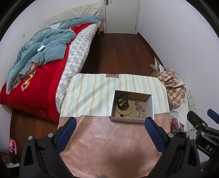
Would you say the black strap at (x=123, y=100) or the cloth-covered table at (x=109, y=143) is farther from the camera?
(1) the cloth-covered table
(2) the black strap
(2) the black strap

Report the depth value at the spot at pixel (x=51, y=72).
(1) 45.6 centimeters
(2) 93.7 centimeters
(1) 45.6 centimeters

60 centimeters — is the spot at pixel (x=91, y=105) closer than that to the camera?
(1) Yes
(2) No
(1) Yes

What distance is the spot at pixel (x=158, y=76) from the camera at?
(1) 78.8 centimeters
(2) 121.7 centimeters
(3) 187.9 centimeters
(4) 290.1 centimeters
(1) 78.8 centimeters

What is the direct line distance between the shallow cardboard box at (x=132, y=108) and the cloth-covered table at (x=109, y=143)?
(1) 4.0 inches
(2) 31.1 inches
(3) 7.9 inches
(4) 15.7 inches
(3) 7.9 inches

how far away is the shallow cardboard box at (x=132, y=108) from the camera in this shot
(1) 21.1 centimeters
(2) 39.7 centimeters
(2) 39.7 centimeters

